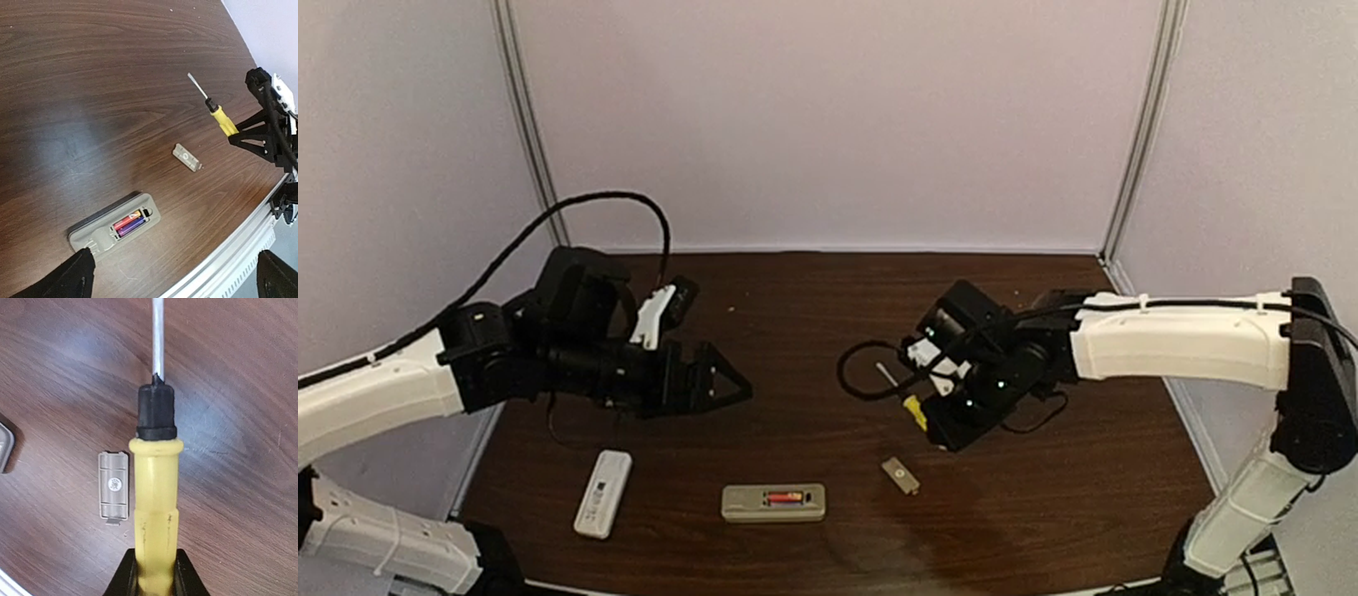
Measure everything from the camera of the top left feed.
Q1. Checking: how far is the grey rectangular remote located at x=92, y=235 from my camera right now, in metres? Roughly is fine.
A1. About 0.24 metres

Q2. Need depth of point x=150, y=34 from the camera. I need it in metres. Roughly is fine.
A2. About 0.40 metres

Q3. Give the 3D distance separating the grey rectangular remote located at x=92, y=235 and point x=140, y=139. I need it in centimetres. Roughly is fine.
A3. About 16 centimetres

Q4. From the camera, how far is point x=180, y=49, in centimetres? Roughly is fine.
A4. About 43 centimetres

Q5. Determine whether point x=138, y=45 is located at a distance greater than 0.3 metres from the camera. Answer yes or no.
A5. Yes

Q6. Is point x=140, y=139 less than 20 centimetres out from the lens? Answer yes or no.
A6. No

